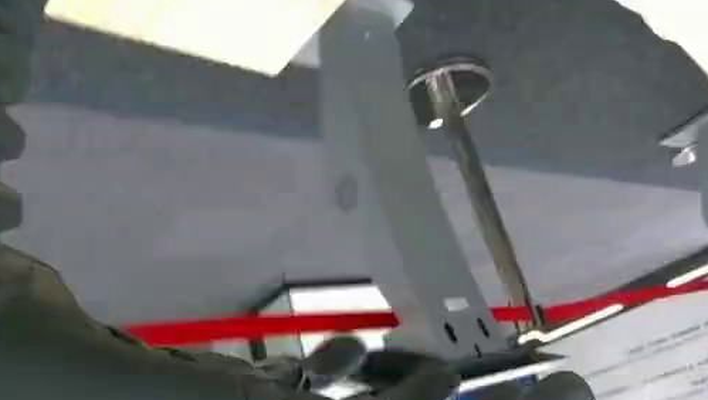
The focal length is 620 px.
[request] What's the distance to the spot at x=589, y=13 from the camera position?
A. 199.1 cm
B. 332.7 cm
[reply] A.
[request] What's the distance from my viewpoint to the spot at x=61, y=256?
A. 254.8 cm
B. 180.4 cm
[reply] A.
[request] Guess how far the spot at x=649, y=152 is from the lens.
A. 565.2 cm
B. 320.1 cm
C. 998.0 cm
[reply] B.
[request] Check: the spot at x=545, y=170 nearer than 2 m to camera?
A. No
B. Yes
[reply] A.
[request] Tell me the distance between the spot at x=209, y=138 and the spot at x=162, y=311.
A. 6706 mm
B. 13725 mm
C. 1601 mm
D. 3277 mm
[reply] C.
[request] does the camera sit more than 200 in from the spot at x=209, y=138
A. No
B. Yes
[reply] A.
